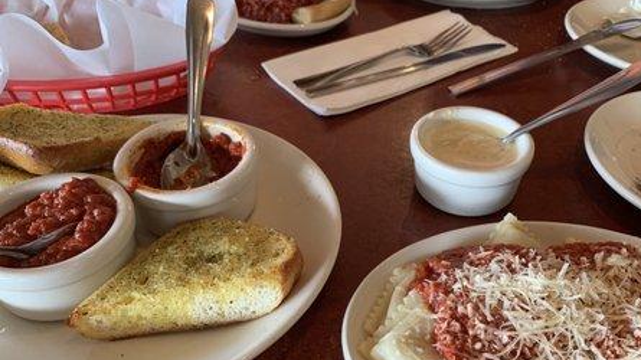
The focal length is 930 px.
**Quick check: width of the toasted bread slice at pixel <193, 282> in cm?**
5.5 cm

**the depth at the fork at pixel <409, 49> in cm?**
73.4 cm

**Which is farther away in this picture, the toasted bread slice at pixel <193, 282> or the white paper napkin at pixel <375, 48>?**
the white paper napkin

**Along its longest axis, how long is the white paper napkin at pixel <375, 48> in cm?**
18.5 cm

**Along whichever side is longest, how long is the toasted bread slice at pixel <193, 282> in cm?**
12.8 cm

